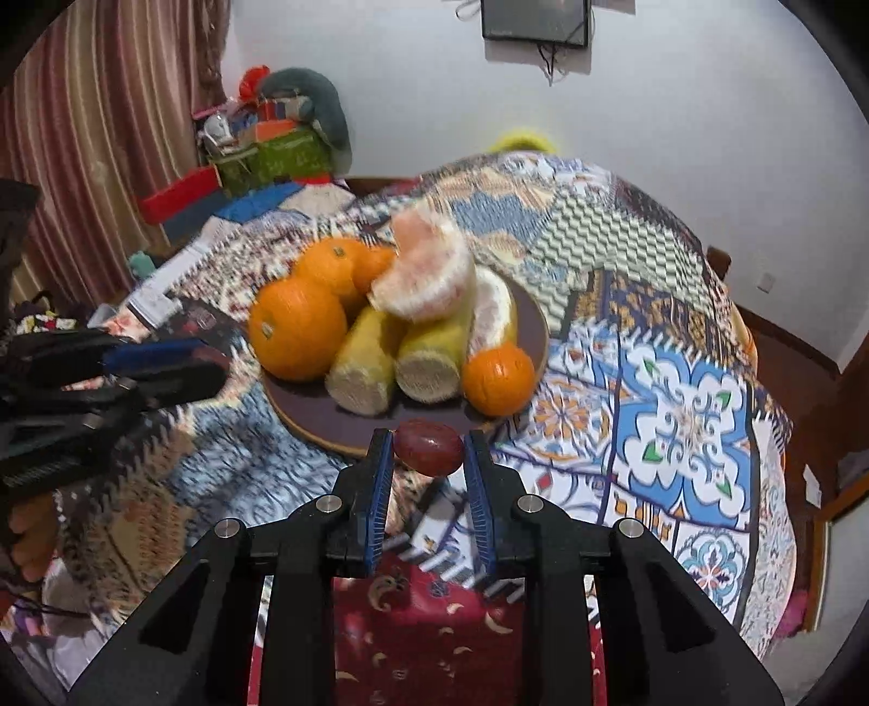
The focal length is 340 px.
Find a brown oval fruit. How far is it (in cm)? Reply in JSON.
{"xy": [427, 447], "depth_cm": 11.3}
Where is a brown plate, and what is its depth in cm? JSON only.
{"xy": [306, 408], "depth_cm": 18.8}
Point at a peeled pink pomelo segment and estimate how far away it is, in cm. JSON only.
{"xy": [427, 283], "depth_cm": 16.3}
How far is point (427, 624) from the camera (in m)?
0.108
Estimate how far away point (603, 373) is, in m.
0.197
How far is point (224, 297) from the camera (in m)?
0.264
